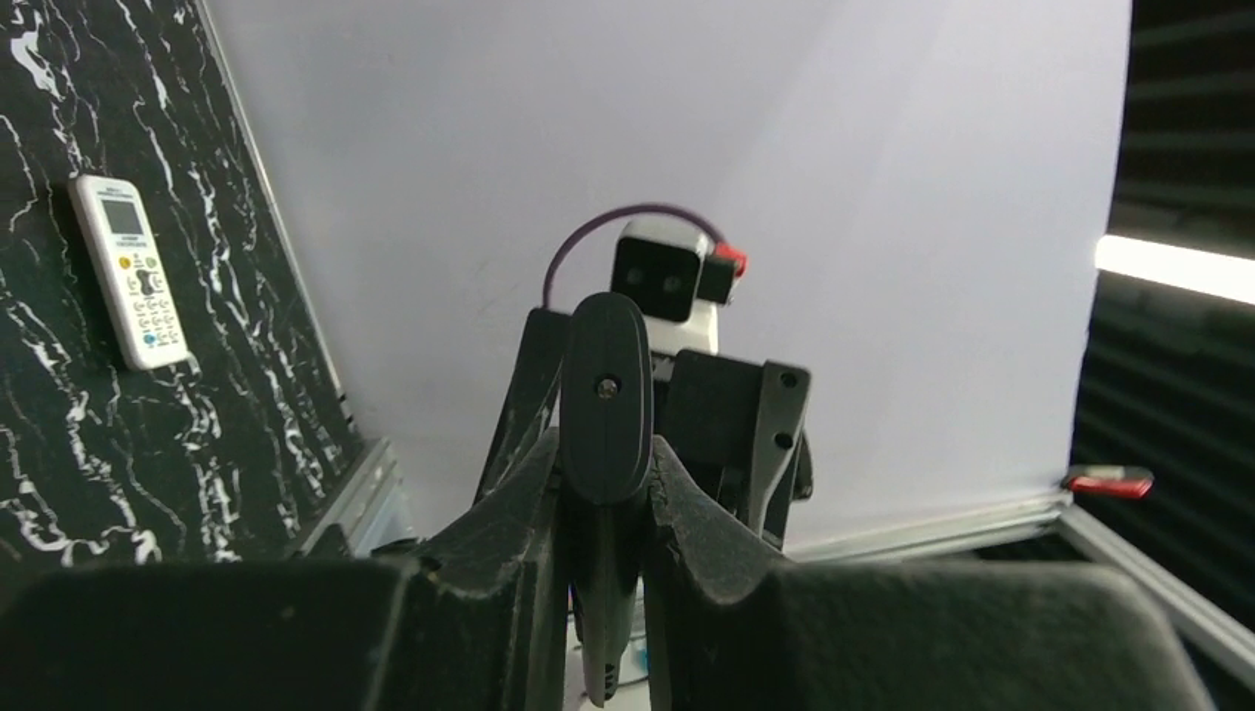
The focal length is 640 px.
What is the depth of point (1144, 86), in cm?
225.8
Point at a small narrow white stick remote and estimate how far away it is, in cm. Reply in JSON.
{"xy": [111, 215], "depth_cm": 42.5}
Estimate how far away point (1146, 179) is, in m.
2.344
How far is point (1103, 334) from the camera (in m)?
2.726
